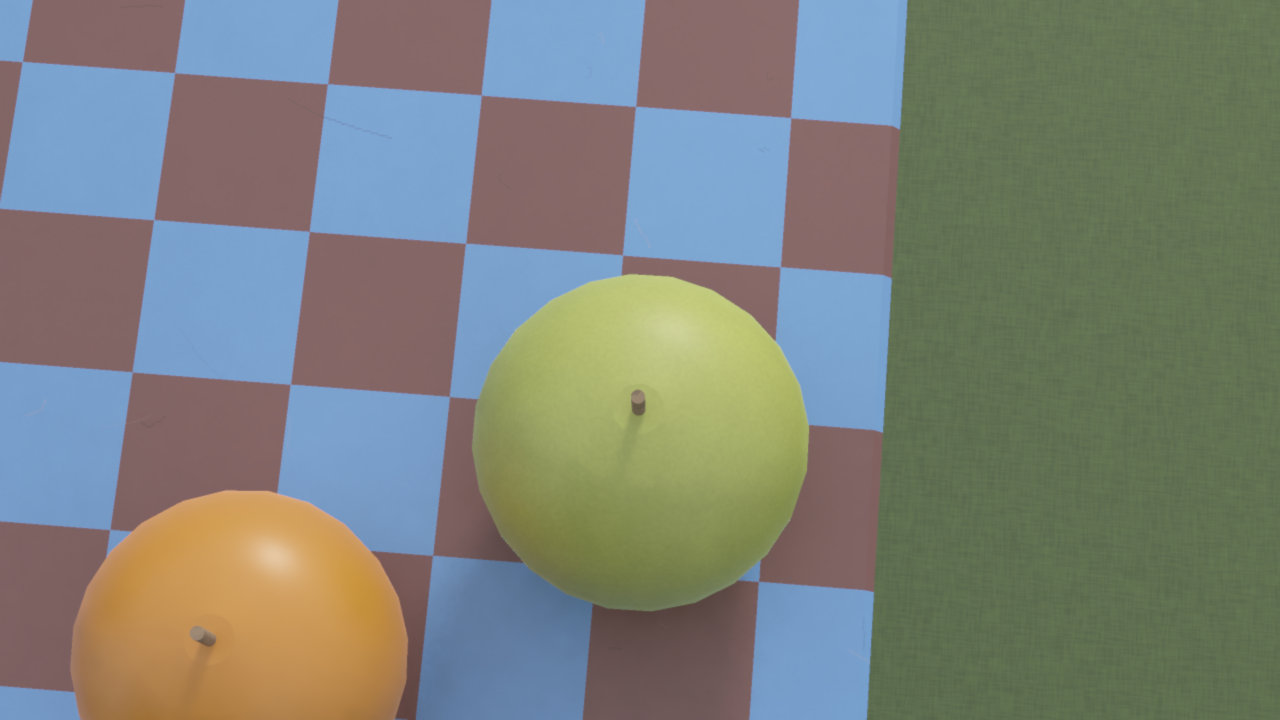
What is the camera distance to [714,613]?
43.2 centimetres

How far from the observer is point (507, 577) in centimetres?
43.4

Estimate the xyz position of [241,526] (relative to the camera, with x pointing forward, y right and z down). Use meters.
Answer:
(0.386, -0.072, 0.030)

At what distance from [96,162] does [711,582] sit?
16.6 centimetres

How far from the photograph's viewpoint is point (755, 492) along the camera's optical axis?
1.271ft

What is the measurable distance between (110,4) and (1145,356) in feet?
3.210

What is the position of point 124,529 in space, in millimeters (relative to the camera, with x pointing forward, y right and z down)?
(437, -106, 35)

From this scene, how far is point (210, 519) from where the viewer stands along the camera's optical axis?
388mm

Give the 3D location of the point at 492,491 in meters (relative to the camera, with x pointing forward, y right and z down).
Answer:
(0.396, -0.027, 0.024)

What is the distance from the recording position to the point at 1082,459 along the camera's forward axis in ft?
4.344

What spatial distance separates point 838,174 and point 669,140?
0.121 ft

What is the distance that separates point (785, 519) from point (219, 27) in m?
0.169

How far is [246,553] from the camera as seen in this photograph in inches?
15.02

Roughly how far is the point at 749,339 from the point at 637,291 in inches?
0.89

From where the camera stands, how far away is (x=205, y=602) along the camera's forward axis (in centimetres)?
37.6

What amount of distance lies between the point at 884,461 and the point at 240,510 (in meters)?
0.963

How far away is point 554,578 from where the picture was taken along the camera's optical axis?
0.398 m

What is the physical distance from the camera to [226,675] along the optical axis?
373 mm
